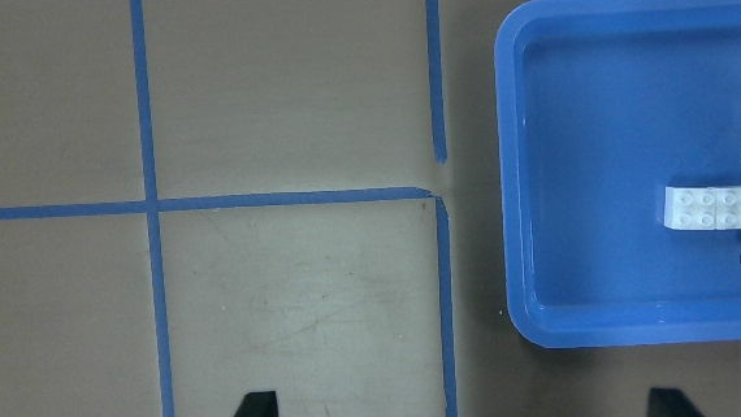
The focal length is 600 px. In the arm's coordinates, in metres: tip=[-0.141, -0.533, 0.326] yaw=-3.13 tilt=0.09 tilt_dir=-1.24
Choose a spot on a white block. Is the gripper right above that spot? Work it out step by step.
White block: pixel (692, 207)
Going straight down, the gripper lands at: (449, 237)
Offset right in the picture ≈ 0.188 m
Offset up in the picture ≈ 0.023 m
Picture right, in the arm's axes = (cos(yaw), sin(yaw)) = (cos(-3.13), sin(-3.13)) = (-1.000, -0.012)
Picture up, in the arm's axes = (-sin(yaw), cos(yaw)) = (0.012, -1.000)
Move = offset right × picture right + offset up × picture up = 0.188 × (-1.000, -0.012) + 0.023 × (0.012, -1.000) = (-0.188, -0.025) m
Goal = tip + move = (-0.141, -0.533) + (-0.188, -0.025) = (-0.329, -0.558) m
Length of the move = √((-0.188)² + (-0.025)²) = 0.190 m
Lined up (within 0.02 m)? 0.190 ≥ 0.02, so no
